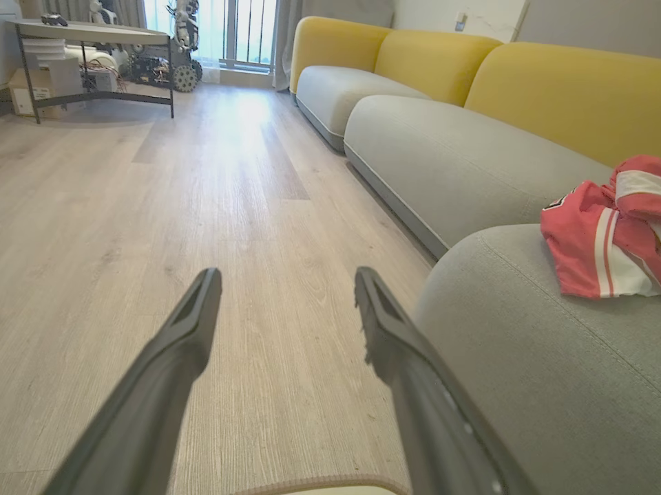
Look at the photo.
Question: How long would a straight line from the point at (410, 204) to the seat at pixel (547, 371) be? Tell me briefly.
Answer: Around 78.7 centimeters.

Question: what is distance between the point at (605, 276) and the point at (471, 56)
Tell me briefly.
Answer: Around 172.9 centimeters, point to point.

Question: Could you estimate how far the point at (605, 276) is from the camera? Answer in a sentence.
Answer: It's about 42.7 centimeters away.

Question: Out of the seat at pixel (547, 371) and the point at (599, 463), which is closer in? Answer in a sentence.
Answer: The point at (599, 463) is closer to the camera.

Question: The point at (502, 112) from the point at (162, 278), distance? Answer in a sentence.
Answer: It's about 157.8 centimeters.

